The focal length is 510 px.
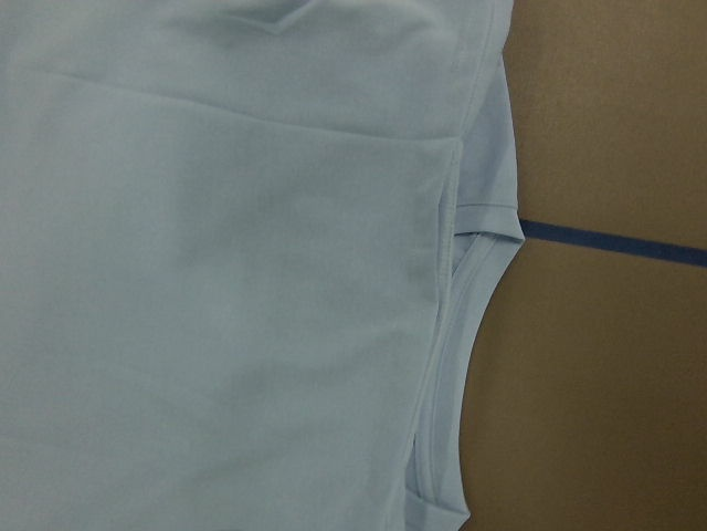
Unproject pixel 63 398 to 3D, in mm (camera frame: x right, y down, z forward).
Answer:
(-192, 89, 335)

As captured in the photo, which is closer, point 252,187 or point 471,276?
point 471,276

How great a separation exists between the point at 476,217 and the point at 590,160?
0.08 m

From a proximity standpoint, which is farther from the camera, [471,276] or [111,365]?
[111,365]

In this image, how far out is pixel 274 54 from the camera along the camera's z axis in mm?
339

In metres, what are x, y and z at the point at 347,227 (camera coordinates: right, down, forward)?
(-0.005, -0.023, 0.323)

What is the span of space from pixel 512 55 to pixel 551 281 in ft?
0.47

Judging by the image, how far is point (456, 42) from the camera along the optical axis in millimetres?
325

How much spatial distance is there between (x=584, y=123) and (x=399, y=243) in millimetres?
135

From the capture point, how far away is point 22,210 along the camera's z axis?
1.153ft

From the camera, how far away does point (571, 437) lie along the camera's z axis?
0.30m

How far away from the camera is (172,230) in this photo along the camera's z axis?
1.101ft

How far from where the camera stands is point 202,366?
32.5cm

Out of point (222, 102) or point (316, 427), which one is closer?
point (316, 427)

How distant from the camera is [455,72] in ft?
1.06

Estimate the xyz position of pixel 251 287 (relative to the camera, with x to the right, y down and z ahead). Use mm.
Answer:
(-66, 15, 327)

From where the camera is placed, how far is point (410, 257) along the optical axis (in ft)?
1.03

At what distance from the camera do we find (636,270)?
301mm

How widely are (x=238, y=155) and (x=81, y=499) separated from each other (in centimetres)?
24.4

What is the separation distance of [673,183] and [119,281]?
352 mm

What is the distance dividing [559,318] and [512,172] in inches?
3.63
